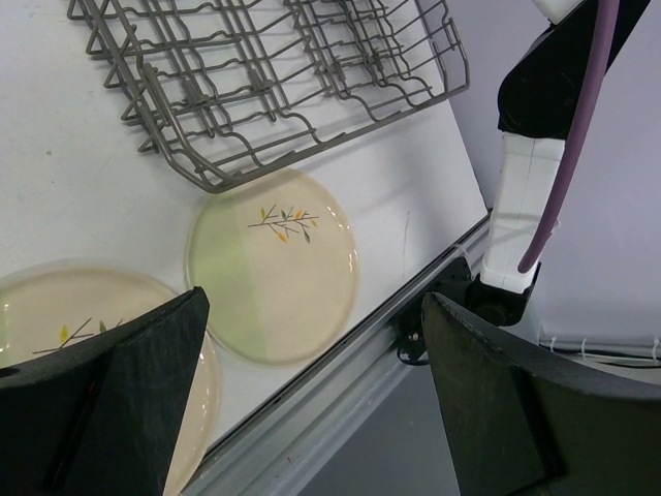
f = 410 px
Relative to the camera, the spot at pixel (492,218) sits at a depth of 427 mm.
The spot at pixel (255,242) sits 412 mm from the camera.
The distance separating the spot at pixel (36,109) and the spot at pixel (172,341) is roughly 295 mm.
With the spot at pixel (75,372) set to zero depth, the spot at pixel (85,32) sits at 260 mm.
The estimated depth of the spot at pixel (145,196) from the camera is 353 mm.
Of the spot at pixel (36,109) and the spot at pixel (172,341), the one sitting further away is the spot at pixel (36,109).
